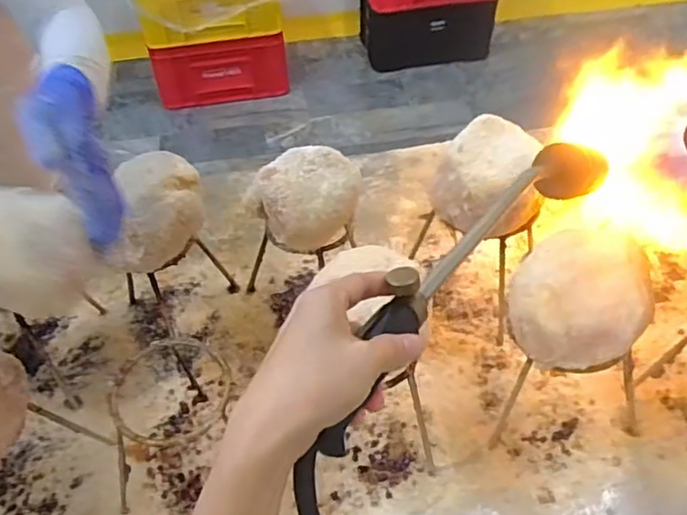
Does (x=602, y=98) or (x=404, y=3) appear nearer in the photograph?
(x=602, y=98)

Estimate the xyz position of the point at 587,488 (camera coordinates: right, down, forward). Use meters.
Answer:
(0.259, 0.245, 0.635)

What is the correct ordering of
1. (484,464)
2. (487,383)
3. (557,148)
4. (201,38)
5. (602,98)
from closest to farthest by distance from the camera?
(557,148), (484,464), (487,383), (602,98), (201,38)

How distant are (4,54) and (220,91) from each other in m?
1.998

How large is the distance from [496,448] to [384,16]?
2.475 meters

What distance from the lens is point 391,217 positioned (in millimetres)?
968

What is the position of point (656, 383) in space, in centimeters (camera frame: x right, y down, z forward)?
(36.3, 14.8, 71.1)

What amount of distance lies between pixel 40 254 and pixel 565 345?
1.435 feet

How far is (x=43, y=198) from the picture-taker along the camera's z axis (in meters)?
0.481

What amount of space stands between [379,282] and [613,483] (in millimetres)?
445

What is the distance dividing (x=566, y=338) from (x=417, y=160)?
23.37 inches

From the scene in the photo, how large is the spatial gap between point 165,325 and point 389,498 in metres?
0.381

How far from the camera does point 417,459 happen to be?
0.659 meters

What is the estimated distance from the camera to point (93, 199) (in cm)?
50.9

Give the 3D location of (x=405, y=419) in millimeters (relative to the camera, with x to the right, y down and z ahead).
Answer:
(74, 194, 715)

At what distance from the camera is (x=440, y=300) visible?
847 millimetres

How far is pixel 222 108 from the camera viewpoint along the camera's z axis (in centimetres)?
285.7

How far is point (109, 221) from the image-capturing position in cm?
51.6

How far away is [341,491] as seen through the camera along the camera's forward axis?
65.0 centimetres

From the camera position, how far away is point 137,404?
72.7cm

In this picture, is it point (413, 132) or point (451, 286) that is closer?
point (451, 286)

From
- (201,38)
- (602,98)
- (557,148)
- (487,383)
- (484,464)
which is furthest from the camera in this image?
(201,38)
